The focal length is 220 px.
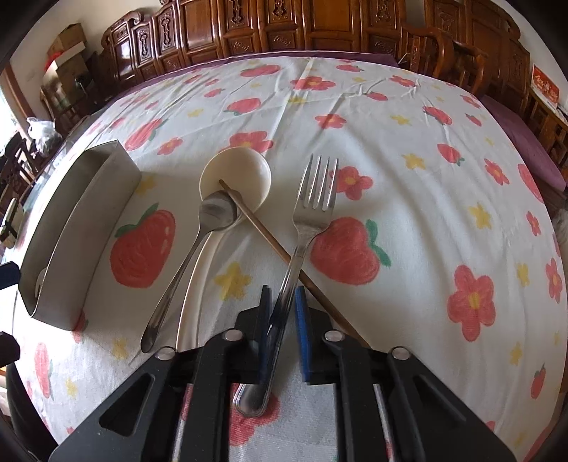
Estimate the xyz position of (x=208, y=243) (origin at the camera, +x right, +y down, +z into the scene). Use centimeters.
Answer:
(-5.4, 0.3, 15.4)

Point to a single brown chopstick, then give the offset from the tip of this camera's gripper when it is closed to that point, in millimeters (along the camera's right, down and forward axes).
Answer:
[270,242], offset (-9, -35, 16)

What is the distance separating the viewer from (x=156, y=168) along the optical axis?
211 millimetres

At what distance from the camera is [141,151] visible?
0.783 feet

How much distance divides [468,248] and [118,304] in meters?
0.286

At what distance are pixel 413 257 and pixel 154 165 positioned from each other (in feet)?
0.897

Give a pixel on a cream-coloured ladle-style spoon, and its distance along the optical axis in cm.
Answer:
[236, 178], 16.0 cm

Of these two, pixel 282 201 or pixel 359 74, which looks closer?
pixel 282 201

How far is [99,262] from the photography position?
160 mm

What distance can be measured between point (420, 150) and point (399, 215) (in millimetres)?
98

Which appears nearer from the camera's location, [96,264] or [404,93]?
[96,264]

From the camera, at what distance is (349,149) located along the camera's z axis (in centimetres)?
18.6

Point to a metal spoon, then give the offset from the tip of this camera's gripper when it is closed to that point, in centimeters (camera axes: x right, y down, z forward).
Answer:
[216,213], offset (-4.9, -5.5, 2.2)

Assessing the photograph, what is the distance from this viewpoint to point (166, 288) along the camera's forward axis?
0.140 metres

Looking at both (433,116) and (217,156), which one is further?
(433,116)

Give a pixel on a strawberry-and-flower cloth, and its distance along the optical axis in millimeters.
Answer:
(408, 178), 163 millimeters

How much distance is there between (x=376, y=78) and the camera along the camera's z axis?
0.277m

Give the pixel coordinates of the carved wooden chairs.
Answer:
(284, 25)

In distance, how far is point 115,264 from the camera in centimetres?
15.6

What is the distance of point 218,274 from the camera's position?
0.465 feet

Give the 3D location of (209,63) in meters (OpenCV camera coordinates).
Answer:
(-0.374, -0.900, 0.799)

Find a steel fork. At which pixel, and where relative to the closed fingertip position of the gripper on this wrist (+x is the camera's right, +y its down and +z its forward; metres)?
(313,206), offset (0.020, -0.060, 0.023)

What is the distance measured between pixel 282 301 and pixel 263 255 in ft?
0.123
